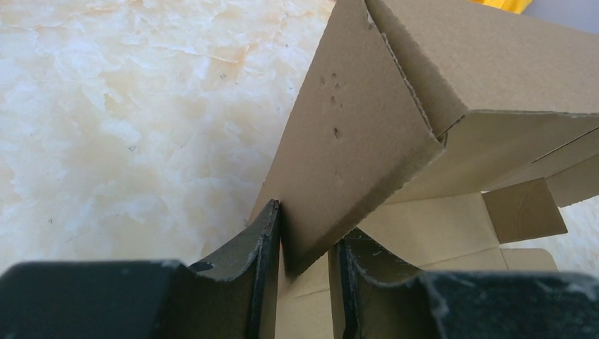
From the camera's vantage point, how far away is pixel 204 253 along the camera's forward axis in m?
0.208

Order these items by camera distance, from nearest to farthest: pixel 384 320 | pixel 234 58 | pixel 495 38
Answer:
pixel 384 320 → pixel 495 38 → pixel 234 58

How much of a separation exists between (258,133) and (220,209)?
0.245ft

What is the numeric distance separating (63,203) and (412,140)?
0.209 metres

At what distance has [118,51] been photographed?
0.769 ft

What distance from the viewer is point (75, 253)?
0.579 ft

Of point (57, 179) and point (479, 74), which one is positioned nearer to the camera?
point (479, 74)

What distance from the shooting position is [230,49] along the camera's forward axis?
28.4 centimetres

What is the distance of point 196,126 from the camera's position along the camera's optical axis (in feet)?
0.789

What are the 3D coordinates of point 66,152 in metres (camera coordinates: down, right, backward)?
(-0.011, -0.153, -0.194)

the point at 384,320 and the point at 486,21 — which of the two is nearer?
the point at 384,320

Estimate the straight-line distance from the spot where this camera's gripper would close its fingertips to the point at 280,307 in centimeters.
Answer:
9.8

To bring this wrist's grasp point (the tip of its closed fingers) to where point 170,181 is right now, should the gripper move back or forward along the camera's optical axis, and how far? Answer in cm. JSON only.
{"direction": "forward", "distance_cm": 6.6}

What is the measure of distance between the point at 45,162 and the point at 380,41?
8.39 inches

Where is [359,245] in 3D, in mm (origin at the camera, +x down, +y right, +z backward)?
(22, 16, -89)

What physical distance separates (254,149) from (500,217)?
252mm

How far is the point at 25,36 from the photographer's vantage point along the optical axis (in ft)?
0.686

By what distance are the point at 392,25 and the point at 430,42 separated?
0.010 metres

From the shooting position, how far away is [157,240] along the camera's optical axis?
0.651 feet

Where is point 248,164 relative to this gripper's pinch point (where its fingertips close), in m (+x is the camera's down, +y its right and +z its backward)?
(-0.023, -0.045, -0.099)

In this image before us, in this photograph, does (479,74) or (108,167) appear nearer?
(479,74)

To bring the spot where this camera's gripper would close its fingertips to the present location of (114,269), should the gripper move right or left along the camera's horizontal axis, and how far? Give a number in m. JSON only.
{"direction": "left", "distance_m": 0.021}

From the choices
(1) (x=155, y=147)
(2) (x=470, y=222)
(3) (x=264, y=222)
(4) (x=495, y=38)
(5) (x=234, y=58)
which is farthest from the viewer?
(2) (x=470, y=222)

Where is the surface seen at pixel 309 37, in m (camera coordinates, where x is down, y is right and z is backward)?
(-0.147, 0.005, -0.340)

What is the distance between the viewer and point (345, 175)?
8.6cm

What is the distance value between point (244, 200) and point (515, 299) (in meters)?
0.216

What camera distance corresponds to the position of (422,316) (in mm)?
36
